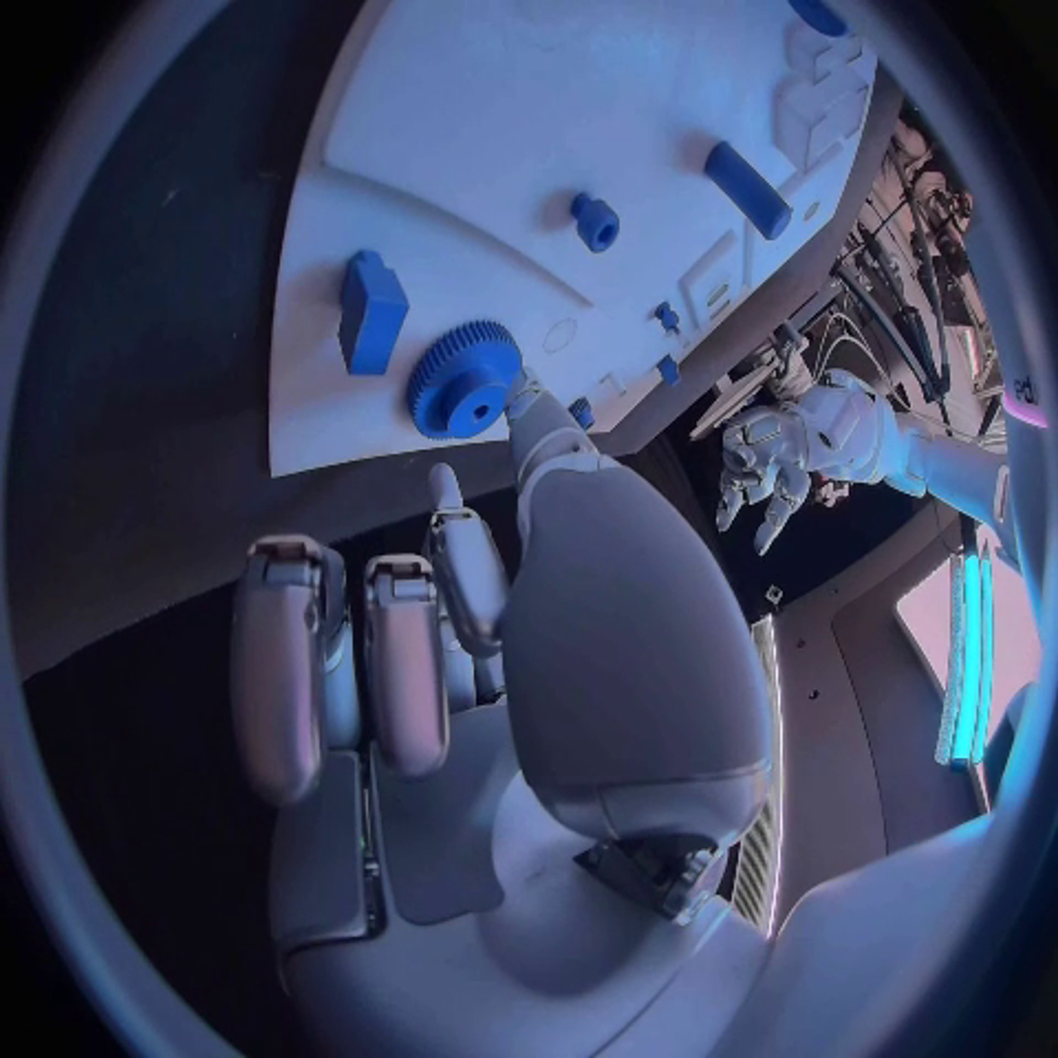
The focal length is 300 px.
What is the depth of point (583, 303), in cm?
14.6
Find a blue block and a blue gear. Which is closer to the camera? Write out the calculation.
Blue block: pixel (371, 309), depth ≈ 6.2 cm
Blue gear: pixel (463, 382), depth ≈ 12.4 cm
Comparison: 6.2 < 12.4
Answer: blue block
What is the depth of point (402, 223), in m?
0.07
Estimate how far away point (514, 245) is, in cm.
9.2
